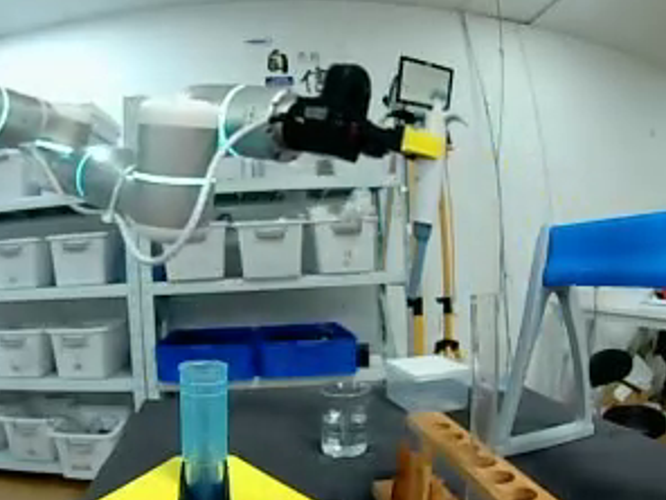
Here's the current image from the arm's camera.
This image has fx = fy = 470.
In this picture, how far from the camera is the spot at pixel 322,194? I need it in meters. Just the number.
2.272
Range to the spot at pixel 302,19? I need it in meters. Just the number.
2.659
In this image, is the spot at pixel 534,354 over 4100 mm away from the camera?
No.
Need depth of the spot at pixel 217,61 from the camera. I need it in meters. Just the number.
2.536
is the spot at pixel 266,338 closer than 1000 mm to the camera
No.
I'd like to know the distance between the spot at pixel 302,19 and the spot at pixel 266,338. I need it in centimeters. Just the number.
188.3
